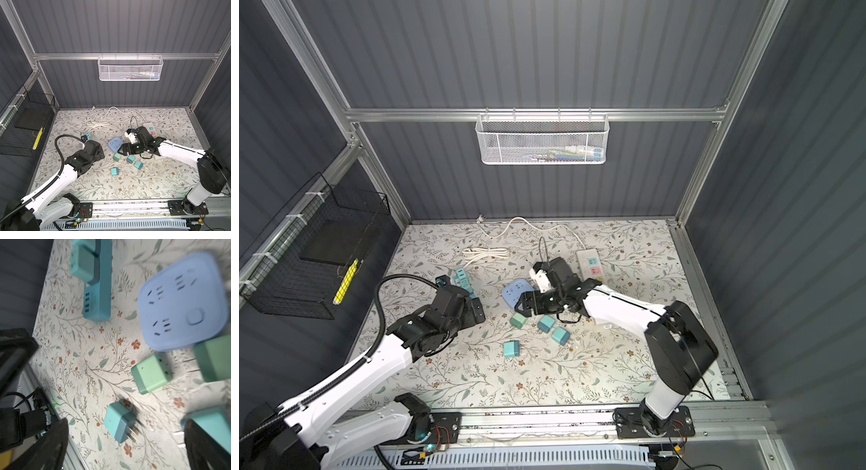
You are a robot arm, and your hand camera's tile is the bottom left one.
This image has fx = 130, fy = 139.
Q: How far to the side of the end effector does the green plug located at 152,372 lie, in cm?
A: The lateral move that lines the hand up with the green plug located at 152,372 is 3.8 cm right.
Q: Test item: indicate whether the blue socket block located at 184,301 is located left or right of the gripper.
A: The side of the gripper that the blue socket block located at 184,301 is on is the right.
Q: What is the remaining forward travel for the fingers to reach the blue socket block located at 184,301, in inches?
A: The approach depth from the fingertips to the blue socket block located at 184,301 is about 3.9 in.
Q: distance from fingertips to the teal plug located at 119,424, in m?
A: The teal plug located at 119,424 is located 0.123 m from the end effector's fingertips.
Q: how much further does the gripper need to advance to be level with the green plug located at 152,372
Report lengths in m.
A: Looking down the gripper's axis, the fingertips are behind the green plug located at 152,372 by 0.083 m.
